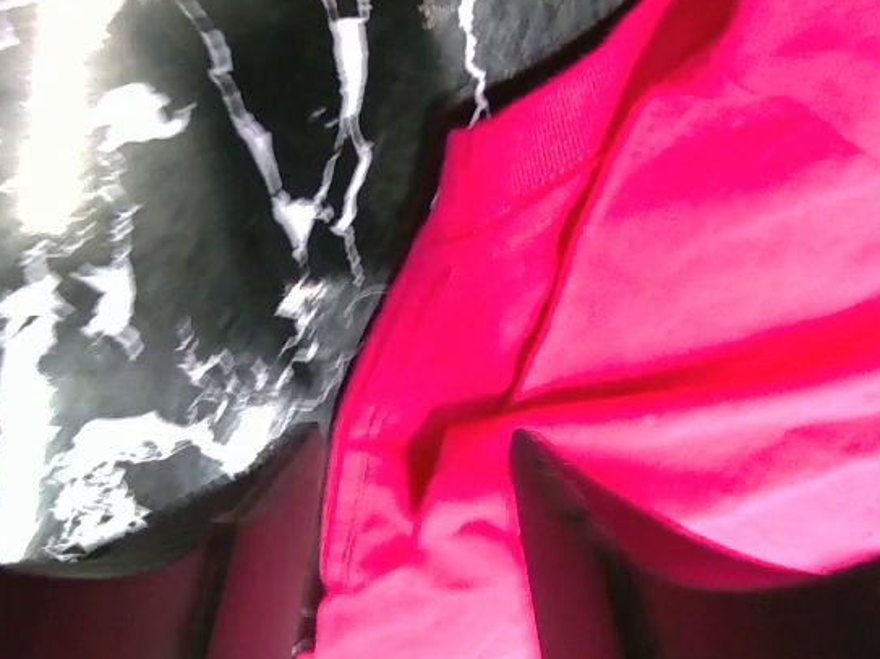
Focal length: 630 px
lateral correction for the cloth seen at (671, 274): right
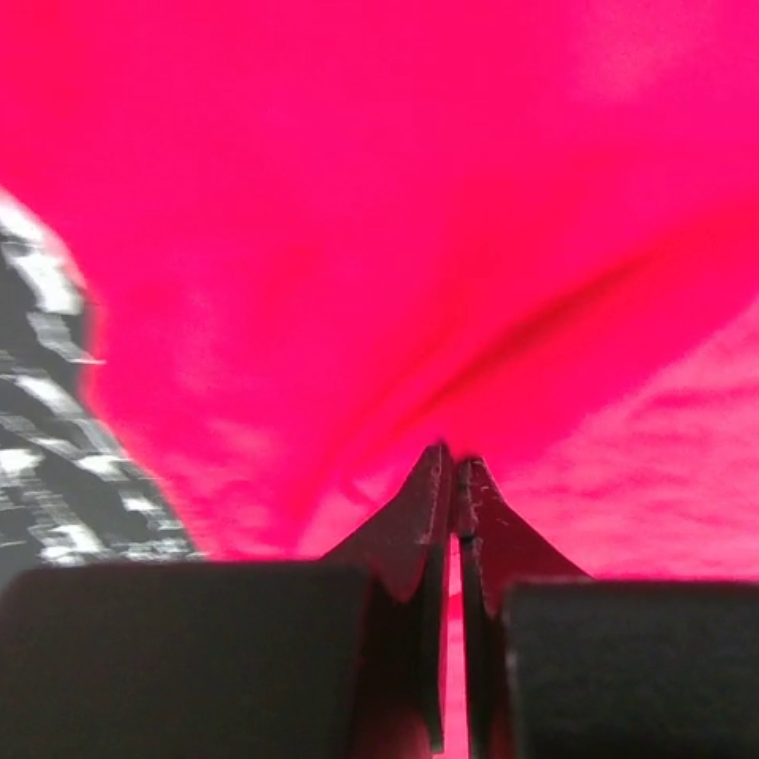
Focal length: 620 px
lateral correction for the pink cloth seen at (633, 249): right
